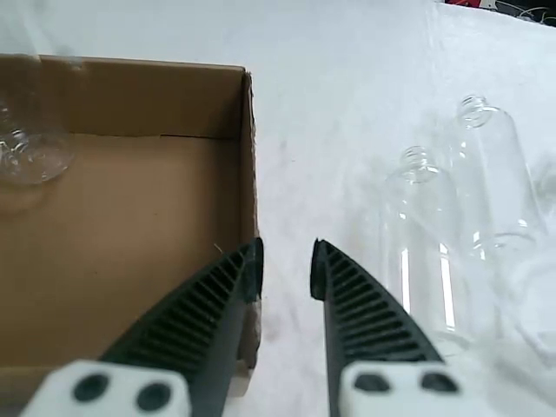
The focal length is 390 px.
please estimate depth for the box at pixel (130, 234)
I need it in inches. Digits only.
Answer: 8.6
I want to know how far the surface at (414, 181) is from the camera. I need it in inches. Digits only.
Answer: 10.7
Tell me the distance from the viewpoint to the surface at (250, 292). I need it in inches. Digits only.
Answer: 5.1
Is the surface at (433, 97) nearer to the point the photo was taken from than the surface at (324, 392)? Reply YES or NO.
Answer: NO
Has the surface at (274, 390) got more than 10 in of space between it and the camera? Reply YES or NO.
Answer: NO
